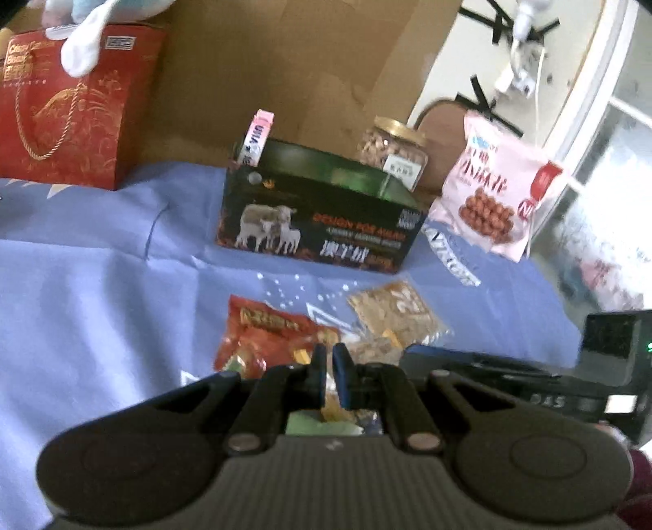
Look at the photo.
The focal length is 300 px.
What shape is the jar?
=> The jar is roughly cylindrical.
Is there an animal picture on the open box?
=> Yes, the box shows pictures of sheep.
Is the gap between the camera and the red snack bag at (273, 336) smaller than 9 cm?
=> No
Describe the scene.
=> A black gripper reaches toward a surface covered with a blue cloth, where several snack packets lie. Behind them are a dark open box with sheep pictured on it, a jar, a pink bag and a red bag-like box with a rope handle. A large piece of brown cardboard stands at the back.
